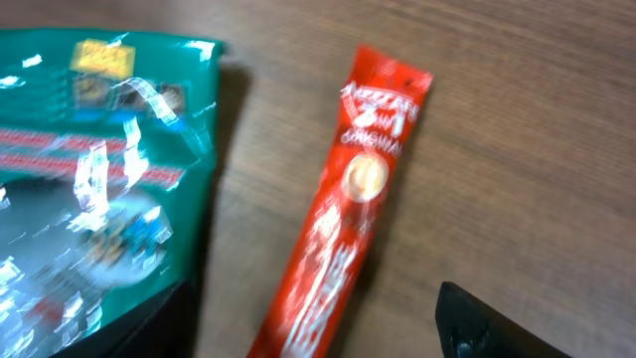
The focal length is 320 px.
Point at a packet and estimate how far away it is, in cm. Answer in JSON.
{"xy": [385, 90], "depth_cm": 12.4}
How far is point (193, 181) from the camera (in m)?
0.125
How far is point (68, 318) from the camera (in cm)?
11.4
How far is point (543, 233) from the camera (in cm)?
12.1
